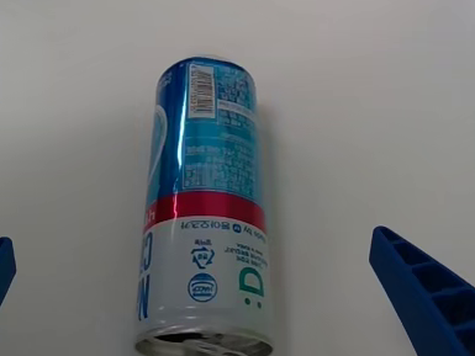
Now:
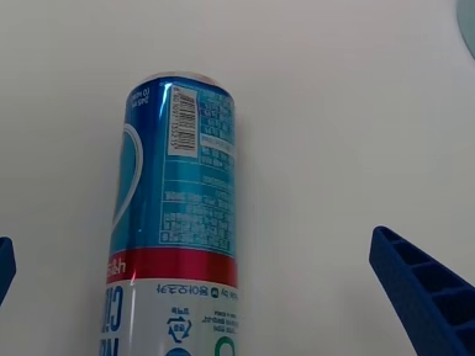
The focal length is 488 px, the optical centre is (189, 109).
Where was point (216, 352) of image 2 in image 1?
[241, 279]
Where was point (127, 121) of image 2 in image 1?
[156, 103]
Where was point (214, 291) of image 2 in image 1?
[236, 227]
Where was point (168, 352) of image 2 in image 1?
[193, 277]
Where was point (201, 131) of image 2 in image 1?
[218, 97]
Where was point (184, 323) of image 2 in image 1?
[207, 252]
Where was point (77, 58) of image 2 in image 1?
[118, 74]
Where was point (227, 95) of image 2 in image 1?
[243, 70]
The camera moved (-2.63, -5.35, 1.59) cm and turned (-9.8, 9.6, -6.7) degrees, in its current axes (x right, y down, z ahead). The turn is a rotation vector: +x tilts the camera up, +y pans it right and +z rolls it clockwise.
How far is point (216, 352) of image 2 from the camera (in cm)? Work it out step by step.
Match in image 1: (241, 279)
Lens distortion: small
Corrected for the turn = (241, 279) rotated by (9.8, -9.6, 6.7) degrees = (144, 190)
Parallax in y = 190 - 352 = -162 px
Pixels from centre = 190 - 109 = 81 px
Depth = (focal length * move down - pixels from centre * move ahead) / parallax = (488 * (-5.35) - 81 * 1.59) / (-162) = (-2610.8 - 128.79) / (-162) = -2739.59 / (-162) = 16.9 cm
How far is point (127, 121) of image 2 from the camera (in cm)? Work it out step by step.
Match in image 1: (156, 103)
Lens distortion: small
Corrected for the turn = (156, 103) rotated by (9.8, -9.6, 6.7) degrees = (77, 8)
Parallax in y = 8 - 121 = -113 px
Pixels from centre = 8 - 109 = -101 px
Depth = (focal length * move down - pixels from centre * move ahead) / parallax = (488 * (-5.35) - (-101) * 1.59) / (-113) = (-2610.8 - (-160.59)) / (-113) = -2450.21 / (-113) = 21.7 cm
